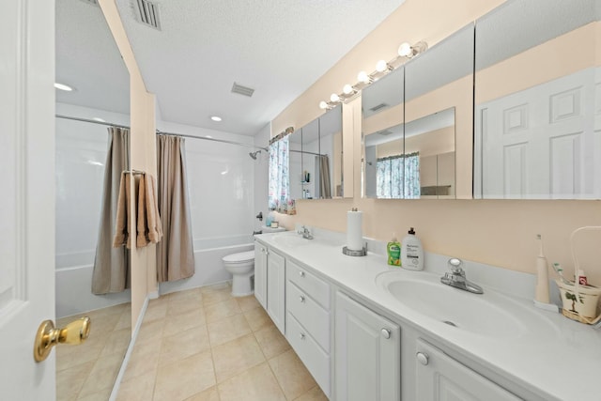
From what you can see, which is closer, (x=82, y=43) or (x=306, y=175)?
(x=82, y=43)

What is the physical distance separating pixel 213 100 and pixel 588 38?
2.64 metres

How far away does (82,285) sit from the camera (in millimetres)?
899

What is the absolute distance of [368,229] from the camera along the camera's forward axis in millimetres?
1496

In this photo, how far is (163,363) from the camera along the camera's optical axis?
1.49 m

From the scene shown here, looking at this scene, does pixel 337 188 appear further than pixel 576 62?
Yes

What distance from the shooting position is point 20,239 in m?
0.36

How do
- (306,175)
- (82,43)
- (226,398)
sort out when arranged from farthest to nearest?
(306,175) > (226,398) > (82,43)

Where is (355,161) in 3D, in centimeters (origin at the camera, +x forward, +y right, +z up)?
(163, 43, 31)

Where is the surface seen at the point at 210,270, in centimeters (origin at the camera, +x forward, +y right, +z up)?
(289, -124, -97)

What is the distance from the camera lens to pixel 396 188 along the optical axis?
1284 mm

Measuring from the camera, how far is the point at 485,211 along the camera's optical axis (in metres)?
0.95

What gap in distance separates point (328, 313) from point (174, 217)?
2346mm

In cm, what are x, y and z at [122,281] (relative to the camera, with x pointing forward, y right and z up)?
(136, -115, -52)

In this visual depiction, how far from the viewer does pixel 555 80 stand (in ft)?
2.45

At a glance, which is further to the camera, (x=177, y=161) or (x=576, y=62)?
(x=177, y=161)

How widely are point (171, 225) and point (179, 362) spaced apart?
1592 mm

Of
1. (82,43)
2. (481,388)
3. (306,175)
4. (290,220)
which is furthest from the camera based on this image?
(290,220)

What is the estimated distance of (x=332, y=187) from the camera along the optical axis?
1.81 metres

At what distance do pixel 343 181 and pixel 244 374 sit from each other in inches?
60.7

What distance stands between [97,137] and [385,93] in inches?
63.7

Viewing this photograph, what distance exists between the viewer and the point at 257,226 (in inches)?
135

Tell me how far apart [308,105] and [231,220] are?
237 cm
